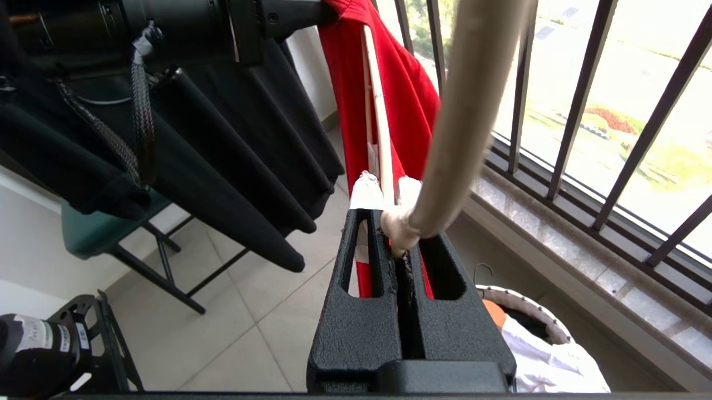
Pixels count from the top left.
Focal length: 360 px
[request] Estimate the real-world distance between the surface at (540,291) and the surface at (608,22). [cm]
[reply] A straight line from the surface at (540,291) to the surface at (608,22) would be 84cm long.
[request] laundry basket visible?
[reply] yes
